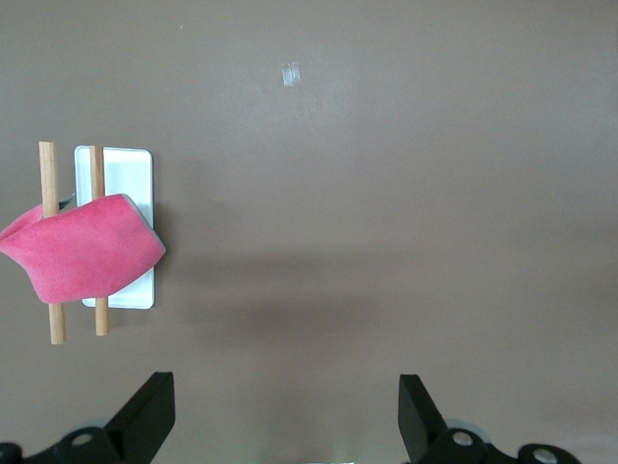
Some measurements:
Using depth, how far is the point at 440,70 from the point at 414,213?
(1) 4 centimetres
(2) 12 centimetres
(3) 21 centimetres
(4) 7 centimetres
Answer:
3
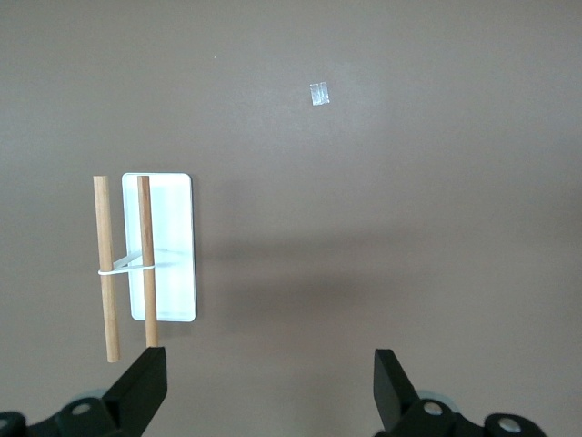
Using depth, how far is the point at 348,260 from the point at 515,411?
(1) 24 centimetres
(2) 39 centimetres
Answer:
2
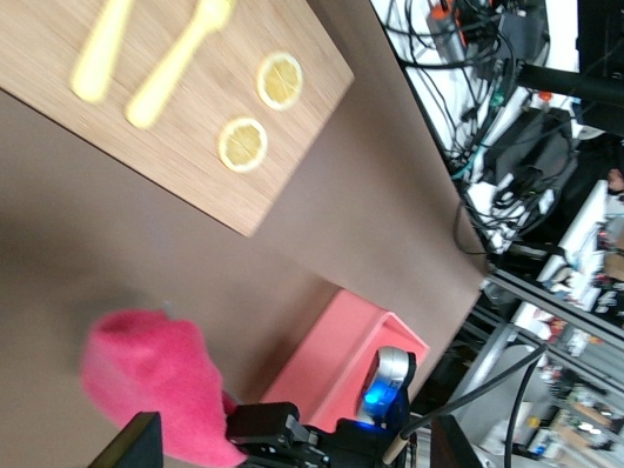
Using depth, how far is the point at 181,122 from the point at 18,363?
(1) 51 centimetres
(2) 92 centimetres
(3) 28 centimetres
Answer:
3
